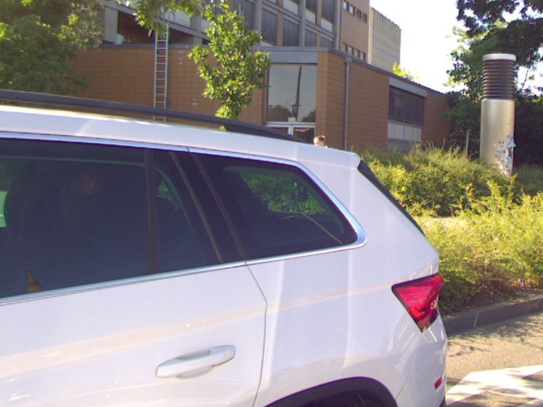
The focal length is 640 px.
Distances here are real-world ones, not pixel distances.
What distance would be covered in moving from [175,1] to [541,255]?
504cm

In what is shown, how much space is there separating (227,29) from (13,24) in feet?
24.2

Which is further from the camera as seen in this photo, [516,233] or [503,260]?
[516,233]

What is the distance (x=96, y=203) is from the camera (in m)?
2.00

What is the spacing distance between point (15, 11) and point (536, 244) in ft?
68.5

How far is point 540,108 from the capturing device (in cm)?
4014

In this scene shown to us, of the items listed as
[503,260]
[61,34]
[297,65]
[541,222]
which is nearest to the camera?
[503,260]

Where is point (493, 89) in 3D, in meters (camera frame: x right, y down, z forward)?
(6.29, -3.10, 17.20)

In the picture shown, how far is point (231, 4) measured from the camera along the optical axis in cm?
502

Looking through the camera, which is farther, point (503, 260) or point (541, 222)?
point (541, 222)

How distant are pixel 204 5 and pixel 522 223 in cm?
563

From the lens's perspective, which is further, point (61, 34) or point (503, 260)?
point (61, 34)

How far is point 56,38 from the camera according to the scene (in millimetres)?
22105

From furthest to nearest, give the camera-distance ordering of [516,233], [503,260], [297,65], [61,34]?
[297,65] > [61,34] > [516,233] > [503,260]

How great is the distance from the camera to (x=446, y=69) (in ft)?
71.0

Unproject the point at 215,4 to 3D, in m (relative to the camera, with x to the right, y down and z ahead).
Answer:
(-0.41, -1.48, 4.96)

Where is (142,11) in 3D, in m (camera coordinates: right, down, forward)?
(-0.89, -1.31, 4.62)

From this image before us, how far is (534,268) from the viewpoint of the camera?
7.24m

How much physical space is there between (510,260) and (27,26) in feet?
62.6

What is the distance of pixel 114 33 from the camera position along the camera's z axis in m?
30.2

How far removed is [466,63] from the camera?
830 inches

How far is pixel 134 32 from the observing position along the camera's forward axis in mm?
34698

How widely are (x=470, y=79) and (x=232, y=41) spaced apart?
8965 mm
